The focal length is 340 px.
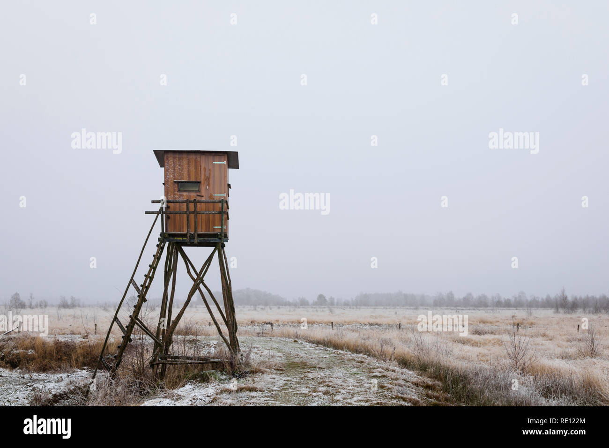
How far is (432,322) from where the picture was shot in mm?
43188

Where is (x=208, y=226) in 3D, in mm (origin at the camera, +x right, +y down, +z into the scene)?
(-3404, 92, 12094)

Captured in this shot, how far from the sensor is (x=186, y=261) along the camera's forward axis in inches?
483

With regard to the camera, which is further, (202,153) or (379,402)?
(202,153)

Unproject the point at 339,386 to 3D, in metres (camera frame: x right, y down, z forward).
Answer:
(1.07, 4.97, 10.42)

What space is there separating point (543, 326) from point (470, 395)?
33.6 meters

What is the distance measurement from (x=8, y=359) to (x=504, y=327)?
38.6 meters

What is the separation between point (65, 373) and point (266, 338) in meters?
12.5

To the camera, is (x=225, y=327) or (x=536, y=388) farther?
(x=225, y=327)

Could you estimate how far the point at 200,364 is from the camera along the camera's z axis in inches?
483

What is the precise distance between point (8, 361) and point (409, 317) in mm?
51350

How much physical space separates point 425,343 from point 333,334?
6608mm

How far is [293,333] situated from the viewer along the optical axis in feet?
80.5

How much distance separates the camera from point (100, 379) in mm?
11500

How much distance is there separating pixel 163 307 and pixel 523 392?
1162 cm

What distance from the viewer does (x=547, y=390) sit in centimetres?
1085

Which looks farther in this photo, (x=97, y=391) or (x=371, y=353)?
(x=371, y=353)

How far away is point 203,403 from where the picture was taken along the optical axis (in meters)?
8.73

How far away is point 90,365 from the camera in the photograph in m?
14.5

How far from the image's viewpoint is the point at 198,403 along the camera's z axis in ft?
28.6

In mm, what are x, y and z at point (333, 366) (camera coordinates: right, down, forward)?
(1141, 5632, 13484)
